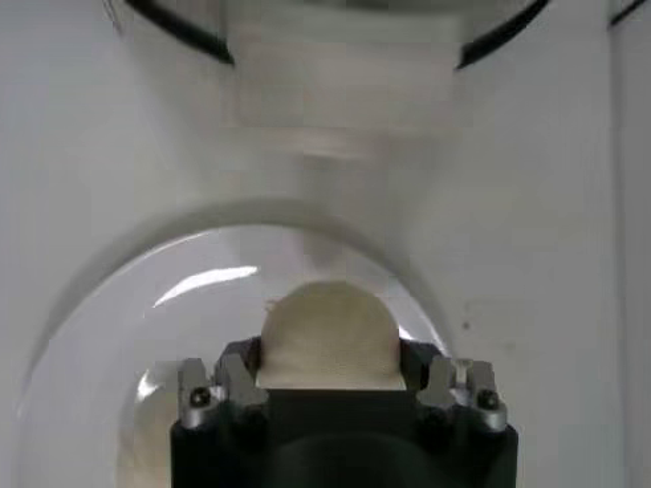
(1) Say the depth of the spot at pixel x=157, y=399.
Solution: The scene depth at the spot at pixel x=157, y=399 is 313 millimetres.
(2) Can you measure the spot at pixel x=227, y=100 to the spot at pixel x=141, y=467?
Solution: The straight-line distance between the spot at pixel x=227, y=100 and the spot at pixel x=141, y=467 is 285 millimetres.
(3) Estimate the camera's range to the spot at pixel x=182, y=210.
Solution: The camera is separated from the spot at pixel x=182, y=210 by 334 millimetres.
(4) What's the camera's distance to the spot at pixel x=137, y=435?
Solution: Seen from the camera, the spot at pixel x=137, y=435 lies at a depth of 309 millimetres.
